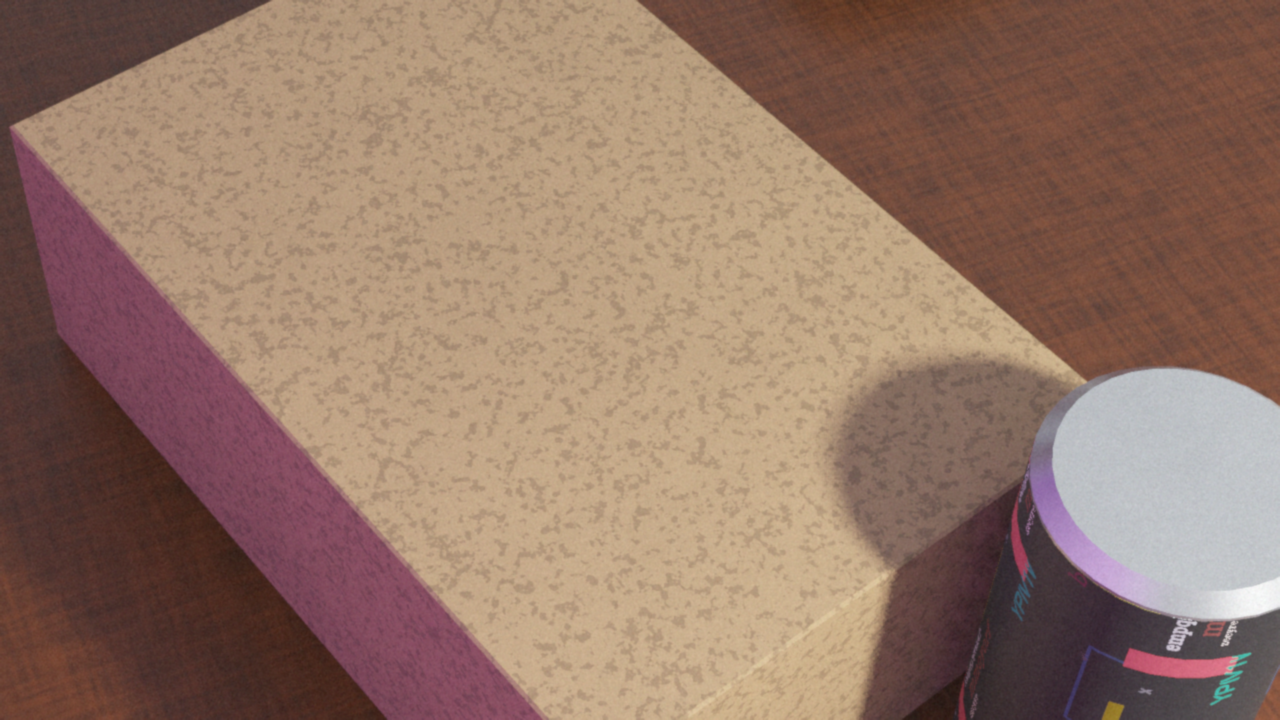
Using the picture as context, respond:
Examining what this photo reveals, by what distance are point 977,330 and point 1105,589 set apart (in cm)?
10.3

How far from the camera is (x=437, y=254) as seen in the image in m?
0.560

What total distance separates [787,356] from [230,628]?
0.163 metres

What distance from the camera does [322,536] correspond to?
540 millimetres

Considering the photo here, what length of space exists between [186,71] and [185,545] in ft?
0.409

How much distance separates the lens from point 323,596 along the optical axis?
56.3 centimetres

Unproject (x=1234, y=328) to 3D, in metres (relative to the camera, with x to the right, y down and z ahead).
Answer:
(0.174, -0.009, 0.668)

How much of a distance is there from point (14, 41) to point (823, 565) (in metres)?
0.353

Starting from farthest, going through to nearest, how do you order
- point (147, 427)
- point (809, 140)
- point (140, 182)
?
1. point (809, 140)
2. point (147, 427)
3. point (140, 182)

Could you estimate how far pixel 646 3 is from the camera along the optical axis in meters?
0.746

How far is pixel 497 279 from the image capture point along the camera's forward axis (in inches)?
21.87

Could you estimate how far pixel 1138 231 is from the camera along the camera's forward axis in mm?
691

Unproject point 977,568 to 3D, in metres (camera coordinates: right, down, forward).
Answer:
(0.080, 0.050, 0.543)

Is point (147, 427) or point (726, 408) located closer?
point (726, 408)

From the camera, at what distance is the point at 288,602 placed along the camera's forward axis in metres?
0.591

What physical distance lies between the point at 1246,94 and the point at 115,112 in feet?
1.183

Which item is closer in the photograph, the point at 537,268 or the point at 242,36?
the point at 537,268

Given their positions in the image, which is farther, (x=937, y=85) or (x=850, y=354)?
(x=937, y=85)

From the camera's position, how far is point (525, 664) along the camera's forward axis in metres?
0.487

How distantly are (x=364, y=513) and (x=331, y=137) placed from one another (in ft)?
0.390

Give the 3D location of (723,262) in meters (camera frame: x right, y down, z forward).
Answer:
(0.021, -0.024, 0.562)

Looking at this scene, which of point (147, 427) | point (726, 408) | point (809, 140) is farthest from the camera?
point (809, 140)

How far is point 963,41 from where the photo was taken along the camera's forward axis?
74.1 centimetres
